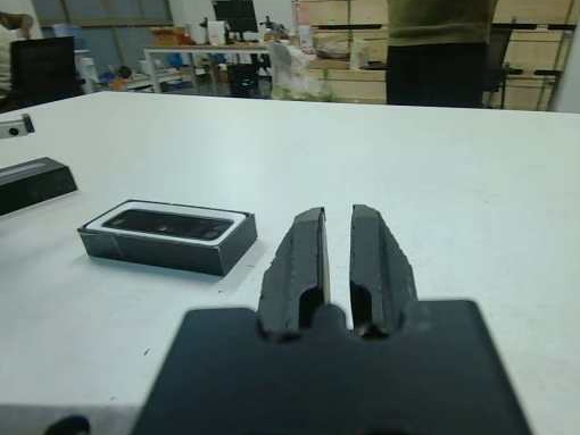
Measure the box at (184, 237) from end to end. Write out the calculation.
Actual span ≈ 11.3 cm
Opposite edges: (82, 225), (249, 246)
Span in the image = sqrt((249 - 82)^2 + (246 - 225)^2) = 168 px
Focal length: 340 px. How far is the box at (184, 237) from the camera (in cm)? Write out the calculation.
Depth = focal length * actual span / span in the image = 340 * 11.3 / 168 = 22.9 cm
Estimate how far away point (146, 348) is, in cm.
17.0
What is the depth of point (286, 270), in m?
0.087
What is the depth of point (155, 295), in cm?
20.3
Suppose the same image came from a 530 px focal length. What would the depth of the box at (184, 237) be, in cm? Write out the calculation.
Depth = focal length * actual span / span in the image = 530 * 11.3 / 168 = 35.6 cm
